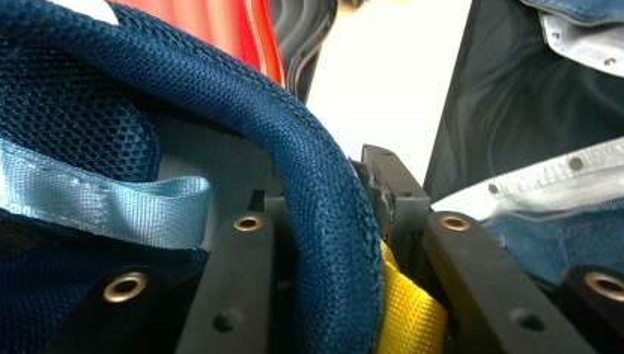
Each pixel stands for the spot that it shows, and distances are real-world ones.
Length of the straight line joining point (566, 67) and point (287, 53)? 421 millimeters.
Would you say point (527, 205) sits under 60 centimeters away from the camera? Yes.
